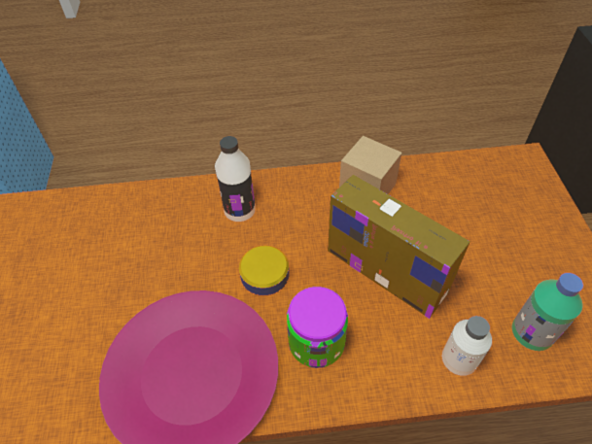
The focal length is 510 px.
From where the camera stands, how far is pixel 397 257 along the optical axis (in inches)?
31.11

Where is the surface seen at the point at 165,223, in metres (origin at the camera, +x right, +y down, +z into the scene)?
(-0.247, 0.004, 0.971)

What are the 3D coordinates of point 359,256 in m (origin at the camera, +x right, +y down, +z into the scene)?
(0.106, 0.059, 0.864)

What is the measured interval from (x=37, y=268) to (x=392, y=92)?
1.859 metres

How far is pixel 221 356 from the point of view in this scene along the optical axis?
0.803m

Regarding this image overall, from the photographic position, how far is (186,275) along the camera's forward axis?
2.952 feet

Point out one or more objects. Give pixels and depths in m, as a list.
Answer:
- jar (317,326): 0.722 m
- bottle (467,346): 0.721 m
- box (371,164): 0.932 m
- plate (189,377): 0.783 m

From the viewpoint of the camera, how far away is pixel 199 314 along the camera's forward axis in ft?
2.763

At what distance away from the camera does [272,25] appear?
108.24 inches

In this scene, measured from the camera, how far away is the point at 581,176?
174.2 cm

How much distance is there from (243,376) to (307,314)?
0.149 m

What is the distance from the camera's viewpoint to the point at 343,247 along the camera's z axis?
878 millimetres

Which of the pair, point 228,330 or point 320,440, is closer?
point 228,330

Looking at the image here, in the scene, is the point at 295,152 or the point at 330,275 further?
the point at 295,152

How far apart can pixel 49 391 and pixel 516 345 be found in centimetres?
72.4

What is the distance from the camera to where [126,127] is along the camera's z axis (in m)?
2.269

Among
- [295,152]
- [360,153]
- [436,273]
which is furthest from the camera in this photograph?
[295,152]

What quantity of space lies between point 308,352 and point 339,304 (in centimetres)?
8.3
